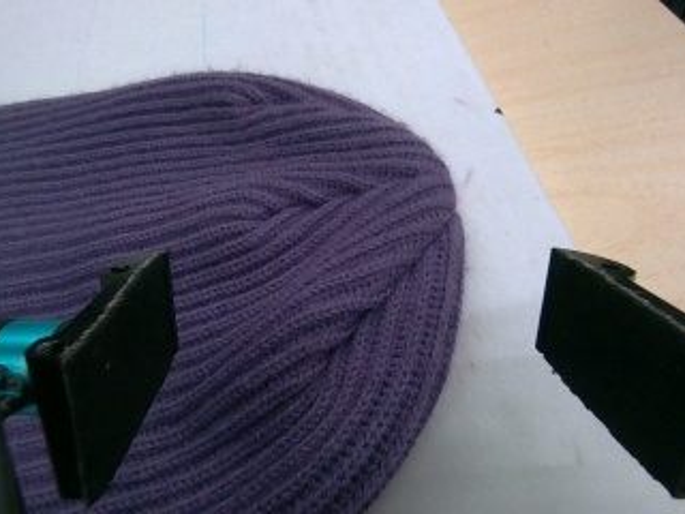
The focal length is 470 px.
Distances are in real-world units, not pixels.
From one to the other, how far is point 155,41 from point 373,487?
24.9 cm

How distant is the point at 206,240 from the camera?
0.142 meters

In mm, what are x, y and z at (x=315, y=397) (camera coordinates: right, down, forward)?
(-7, 37, 121)

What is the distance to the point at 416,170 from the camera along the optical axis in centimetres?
14.5

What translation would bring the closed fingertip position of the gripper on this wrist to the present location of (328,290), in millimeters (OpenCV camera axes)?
(-4, 3, 14)

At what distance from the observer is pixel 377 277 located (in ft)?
0.424

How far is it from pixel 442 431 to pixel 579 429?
0.113 ft

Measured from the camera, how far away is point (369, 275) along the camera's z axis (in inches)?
5.08

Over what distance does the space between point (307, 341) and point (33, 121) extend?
0.163 m

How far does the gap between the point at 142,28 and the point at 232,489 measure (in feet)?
0.837

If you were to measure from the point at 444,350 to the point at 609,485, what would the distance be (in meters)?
0.049

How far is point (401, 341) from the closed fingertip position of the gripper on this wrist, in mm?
24

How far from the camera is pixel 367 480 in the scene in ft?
0.376

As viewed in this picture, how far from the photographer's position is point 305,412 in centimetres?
12.0

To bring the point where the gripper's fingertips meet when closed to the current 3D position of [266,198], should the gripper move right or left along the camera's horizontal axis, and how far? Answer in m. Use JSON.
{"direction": "left", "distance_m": 0.025}

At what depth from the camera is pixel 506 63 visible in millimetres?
235

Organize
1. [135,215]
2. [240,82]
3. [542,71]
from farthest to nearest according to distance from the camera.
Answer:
[542,71], [240,82], [135,215]

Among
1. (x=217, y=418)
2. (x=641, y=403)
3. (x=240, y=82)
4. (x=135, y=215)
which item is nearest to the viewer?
(x=641, y=403)

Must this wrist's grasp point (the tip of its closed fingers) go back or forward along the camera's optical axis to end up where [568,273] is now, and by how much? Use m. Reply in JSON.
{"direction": "back", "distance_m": 0.019}

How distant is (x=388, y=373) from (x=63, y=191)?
0.463 ft

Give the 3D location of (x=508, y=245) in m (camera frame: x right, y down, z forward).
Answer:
(0.054, -0.004, 0.156)

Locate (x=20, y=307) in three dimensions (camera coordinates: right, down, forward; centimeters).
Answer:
(-11.0, 1.7, 15.0)

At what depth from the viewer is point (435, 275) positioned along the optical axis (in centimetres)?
13.2

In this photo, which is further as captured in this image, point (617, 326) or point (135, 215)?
point (135, 215)

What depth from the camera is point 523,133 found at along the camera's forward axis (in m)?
0.207

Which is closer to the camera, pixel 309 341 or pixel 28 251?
pixel 309 341

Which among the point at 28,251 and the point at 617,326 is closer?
the point at 617,326
